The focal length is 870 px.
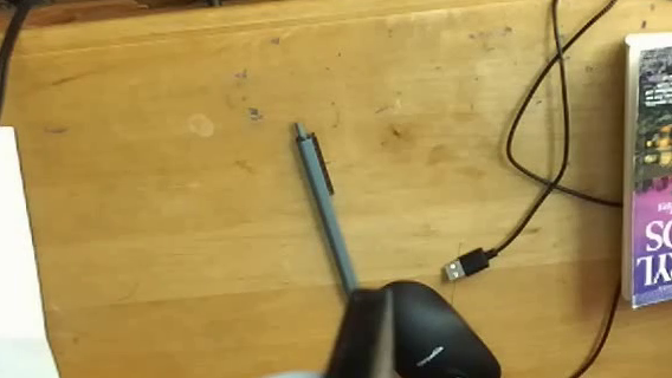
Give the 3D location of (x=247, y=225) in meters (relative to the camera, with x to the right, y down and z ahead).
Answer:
(-0.057, 0.024, 0.588)

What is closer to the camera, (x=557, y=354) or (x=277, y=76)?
(x=277, y=76)

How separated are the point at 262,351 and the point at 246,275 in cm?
5.8

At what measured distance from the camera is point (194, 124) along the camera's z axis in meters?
0.57

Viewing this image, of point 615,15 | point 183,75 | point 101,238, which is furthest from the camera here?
point 101,238

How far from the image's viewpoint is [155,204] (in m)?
0.59

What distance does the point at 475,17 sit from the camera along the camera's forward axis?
53.3 cm

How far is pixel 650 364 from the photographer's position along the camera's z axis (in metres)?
0.59

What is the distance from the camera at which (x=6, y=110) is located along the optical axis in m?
0.58

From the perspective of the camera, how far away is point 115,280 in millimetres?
609

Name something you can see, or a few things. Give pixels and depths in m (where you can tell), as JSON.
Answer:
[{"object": "USB cable", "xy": [471, 262]}, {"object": "black mouse", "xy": [441, 345], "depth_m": 0.574}, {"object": "grey pen", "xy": [323, 197], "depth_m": 0.569}]

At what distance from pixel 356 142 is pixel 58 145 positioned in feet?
0.62

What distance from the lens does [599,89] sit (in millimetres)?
537

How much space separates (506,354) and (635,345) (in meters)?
0.09

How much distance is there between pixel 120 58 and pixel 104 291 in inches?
6.29

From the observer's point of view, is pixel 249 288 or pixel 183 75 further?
pixel 249 288

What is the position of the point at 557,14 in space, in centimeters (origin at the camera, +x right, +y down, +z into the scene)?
(13.7, -10.8, 52.7)

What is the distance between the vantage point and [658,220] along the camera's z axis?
1.703 ft
